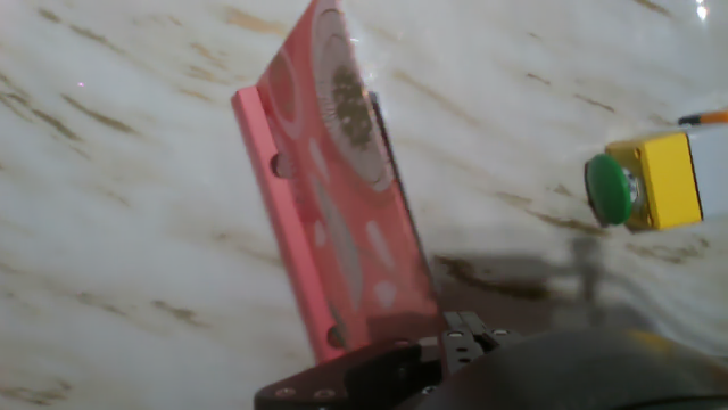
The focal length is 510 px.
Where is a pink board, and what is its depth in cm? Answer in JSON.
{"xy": [307, 119], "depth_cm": 33.6}
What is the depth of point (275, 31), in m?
0.441
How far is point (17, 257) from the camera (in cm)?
46.2
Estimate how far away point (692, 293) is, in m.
0.463
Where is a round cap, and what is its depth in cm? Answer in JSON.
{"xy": [607, 183], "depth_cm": 41.3}
